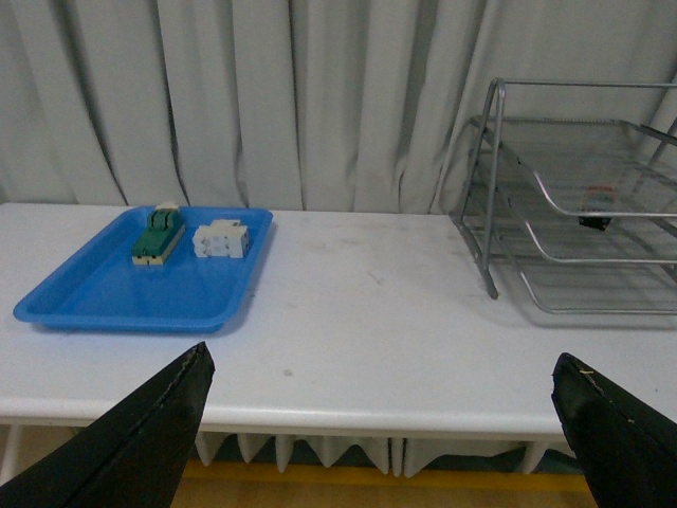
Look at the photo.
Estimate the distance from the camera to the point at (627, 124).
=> ~65 centimeters
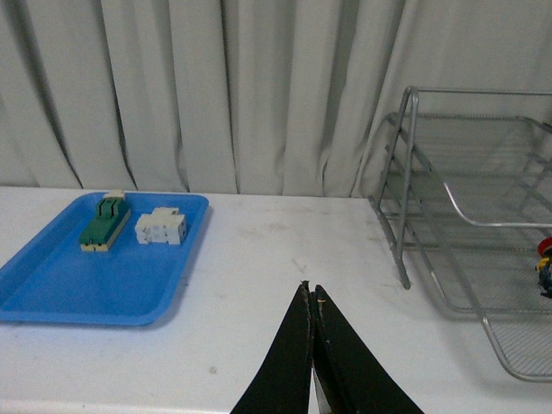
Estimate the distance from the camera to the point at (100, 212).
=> ~64 centimeters
